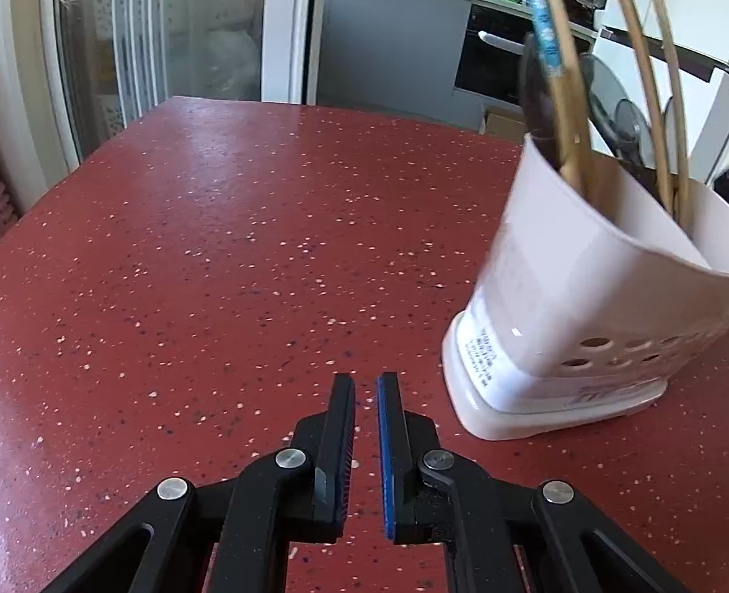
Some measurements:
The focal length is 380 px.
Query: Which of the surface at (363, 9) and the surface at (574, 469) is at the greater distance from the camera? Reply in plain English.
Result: The surface at (363, 9), by depth.
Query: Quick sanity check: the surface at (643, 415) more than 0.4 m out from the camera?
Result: No
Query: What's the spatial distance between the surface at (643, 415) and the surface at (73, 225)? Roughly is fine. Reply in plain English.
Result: Just about 0.46 m.
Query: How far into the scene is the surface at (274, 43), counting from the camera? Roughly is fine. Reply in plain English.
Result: Depth: 0.44 m.
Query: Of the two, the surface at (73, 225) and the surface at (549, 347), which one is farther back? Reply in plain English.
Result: That's the surface at (73, 225).
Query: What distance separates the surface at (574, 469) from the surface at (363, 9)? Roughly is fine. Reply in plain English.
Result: ~1.97 m
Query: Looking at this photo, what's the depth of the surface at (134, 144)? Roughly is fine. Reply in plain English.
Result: Looks like 0.36 m.
